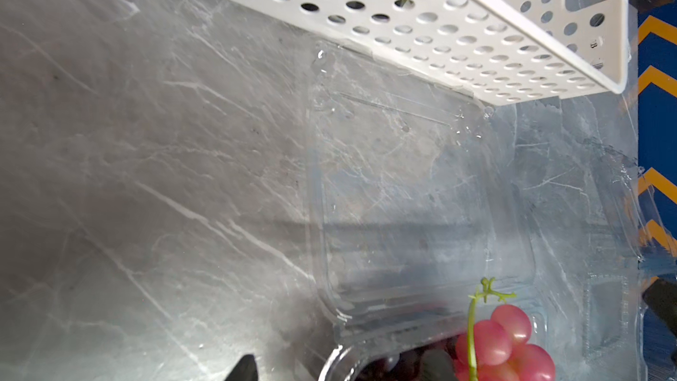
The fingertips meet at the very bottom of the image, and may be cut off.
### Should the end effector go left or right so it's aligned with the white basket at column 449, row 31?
The answer is right.

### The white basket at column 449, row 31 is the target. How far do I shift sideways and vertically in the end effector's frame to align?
The gripper should go 5.1 cm to the right and 8.1 cm up.

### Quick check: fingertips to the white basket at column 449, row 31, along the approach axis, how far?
10.6 cm in the pointing direction.

